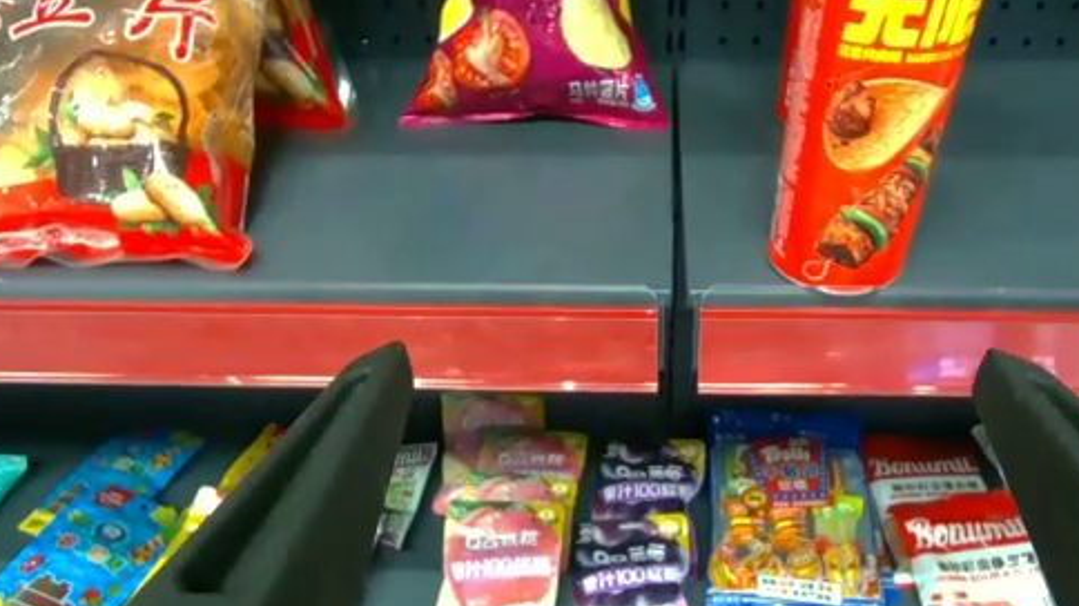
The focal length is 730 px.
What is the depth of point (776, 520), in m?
0.686
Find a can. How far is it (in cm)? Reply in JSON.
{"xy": [883, 38], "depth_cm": 25.5}
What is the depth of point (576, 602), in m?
0.649
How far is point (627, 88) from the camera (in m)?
0.435
